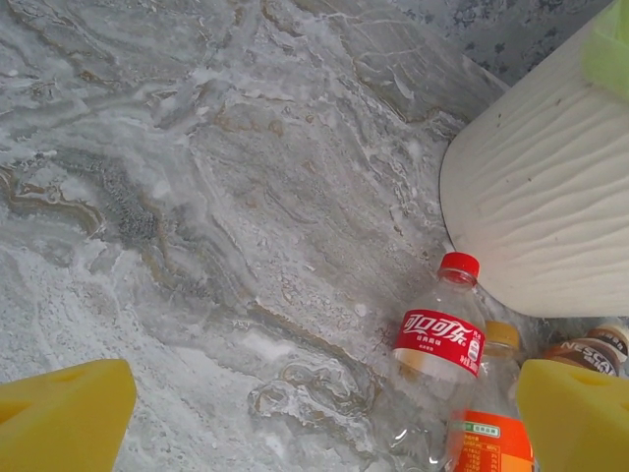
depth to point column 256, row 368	11 inches.
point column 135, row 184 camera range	11 inches.
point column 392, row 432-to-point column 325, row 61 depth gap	3 inches.
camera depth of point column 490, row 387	12 inches.
